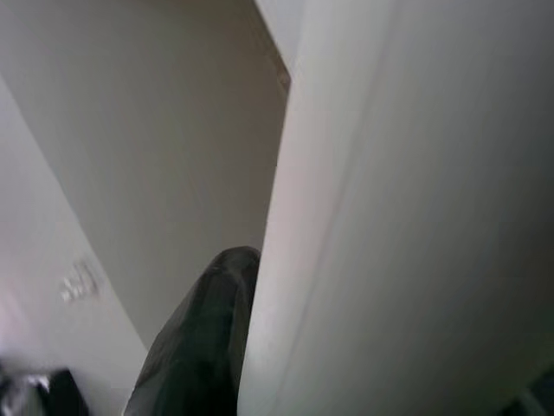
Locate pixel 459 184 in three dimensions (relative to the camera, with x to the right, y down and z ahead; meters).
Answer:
(0.022, -0.003, 0.043)

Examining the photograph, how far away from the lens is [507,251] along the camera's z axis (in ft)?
0.15

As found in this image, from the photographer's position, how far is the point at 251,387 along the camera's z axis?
0.06 m

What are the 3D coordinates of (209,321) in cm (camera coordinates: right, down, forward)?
(-1.2, 1.9, 6.1)

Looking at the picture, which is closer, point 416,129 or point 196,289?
point 416,129

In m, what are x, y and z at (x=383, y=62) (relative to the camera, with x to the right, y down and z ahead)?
(0.014, -0.019, 0.046)

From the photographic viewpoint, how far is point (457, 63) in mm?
41

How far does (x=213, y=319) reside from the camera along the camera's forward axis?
0.06m

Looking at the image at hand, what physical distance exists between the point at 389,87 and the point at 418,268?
2.4 cm

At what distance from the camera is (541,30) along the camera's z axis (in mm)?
43

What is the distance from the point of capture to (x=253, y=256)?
0.08 m

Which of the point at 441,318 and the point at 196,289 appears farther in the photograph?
the point at 196,289

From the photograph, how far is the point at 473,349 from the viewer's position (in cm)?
5.0

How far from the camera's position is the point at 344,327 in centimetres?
5.2

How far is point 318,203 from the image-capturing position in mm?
53

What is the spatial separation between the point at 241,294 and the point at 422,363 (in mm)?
33

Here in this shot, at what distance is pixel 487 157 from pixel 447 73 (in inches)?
0.44

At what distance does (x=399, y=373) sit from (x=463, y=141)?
0.111ft

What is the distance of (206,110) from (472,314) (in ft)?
2.81
